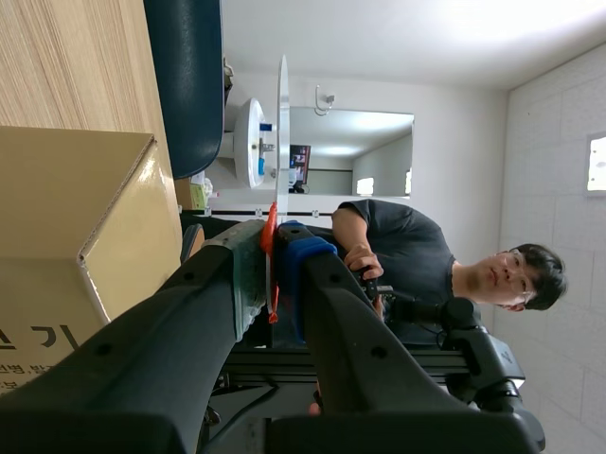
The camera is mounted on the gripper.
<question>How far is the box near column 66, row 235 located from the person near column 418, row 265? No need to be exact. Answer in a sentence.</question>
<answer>Between the box near column 66, row 235 and the person near column 418, row 265, the distance is 1.1 meters.</answer>
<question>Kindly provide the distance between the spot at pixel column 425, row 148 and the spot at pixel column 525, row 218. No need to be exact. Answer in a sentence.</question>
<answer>The direct distance between the spot at pixel column 425, row 148 and the spot at pixel column 525, row 218 works out to 0.8 meters.</answer>
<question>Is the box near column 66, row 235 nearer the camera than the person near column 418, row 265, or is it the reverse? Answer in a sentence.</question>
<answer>From the camera's viewpoint, the closer of the box near column 66, row 235 and the person near column 418, row 265 is the box.</answer>
